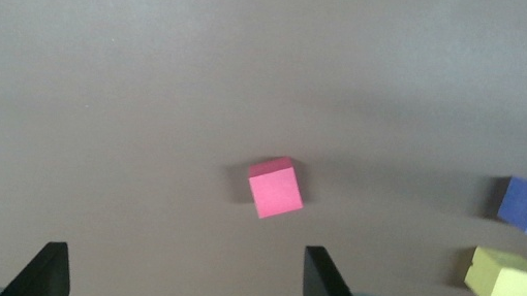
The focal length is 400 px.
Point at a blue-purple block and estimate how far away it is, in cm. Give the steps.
Location: (520, 208)
Opposite edges: (518, 177), (518, 228)
Span in pixels = 228 - 177 = 51 px
True span ≈ 7.1 cm
Depth = focal length × true span / span in pixels = 400 × 7.1 / 51 = 55.7 cm
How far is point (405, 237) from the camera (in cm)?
59.6
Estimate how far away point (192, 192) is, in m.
0.611
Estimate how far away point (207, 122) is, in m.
0.591
